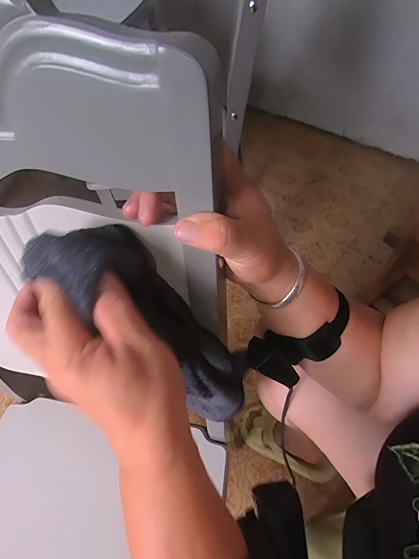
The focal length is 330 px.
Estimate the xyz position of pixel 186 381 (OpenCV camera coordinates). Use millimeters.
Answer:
(-22, 97, 311)

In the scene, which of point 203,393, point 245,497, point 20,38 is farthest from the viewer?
point 245,497

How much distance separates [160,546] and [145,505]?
0.022 metres

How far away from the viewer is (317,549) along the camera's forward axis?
66.2cm

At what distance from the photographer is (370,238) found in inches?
44.25

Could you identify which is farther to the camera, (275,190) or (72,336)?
(275,190)

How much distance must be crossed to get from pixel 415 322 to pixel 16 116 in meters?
0.343

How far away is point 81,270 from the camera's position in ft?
0.662

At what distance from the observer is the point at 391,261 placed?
3.310 feet

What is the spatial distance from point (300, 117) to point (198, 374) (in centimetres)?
142.4

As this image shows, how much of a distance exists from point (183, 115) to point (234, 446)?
33.22 inches

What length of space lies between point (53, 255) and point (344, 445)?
1.368ft

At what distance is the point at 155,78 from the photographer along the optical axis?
0.561ft

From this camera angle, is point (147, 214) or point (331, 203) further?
point (331, 203)

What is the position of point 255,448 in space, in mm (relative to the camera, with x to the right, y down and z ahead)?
(116, 424, 826)

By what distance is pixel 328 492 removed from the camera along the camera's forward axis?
30.84 inches

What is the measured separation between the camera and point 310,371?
36.1 centimetres

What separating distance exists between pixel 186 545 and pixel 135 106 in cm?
24.8

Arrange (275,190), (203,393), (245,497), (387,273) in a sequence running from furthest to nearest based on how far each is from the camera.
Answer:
(275,190), (387,273), (245,497), (203,393)

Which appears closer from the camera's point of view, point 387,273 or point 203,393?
point 203,393

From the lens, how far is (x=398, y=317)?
32.2 cm

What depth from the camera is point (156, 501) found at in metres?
0.190

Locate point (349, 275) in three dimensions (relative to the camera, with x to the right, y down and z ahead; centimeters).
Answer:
(46.4, -1.3, 108.3)
